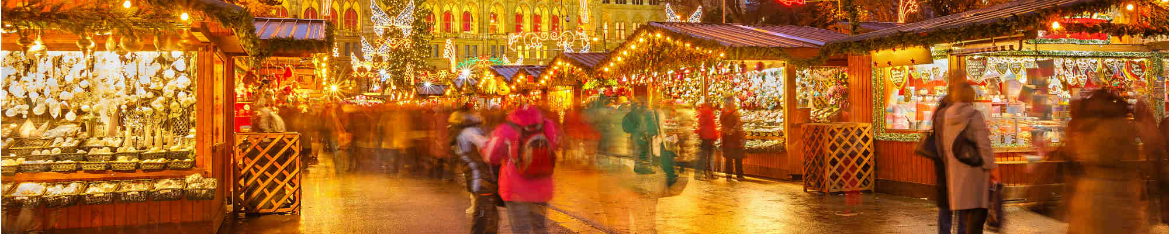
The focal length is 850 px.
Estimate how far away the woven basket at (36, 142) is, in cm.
719.9
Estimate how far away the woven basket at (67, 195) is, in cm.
649.2
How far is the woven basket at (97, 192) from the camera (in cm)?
659.0
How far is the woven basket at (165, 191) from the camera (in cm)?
680.9
